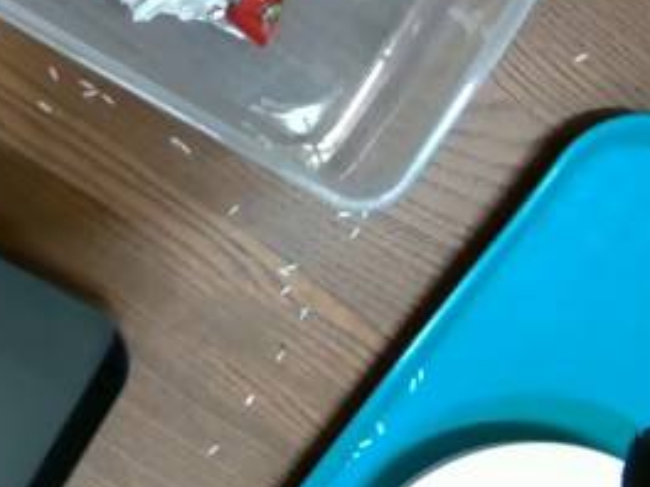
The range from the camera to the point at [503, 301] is 393 mm.
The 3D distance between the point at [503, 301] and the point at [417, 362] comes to 50 mm.
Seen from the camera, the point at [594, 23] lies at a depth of 377 mm.
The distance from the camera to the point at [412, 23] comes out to 360 mm.
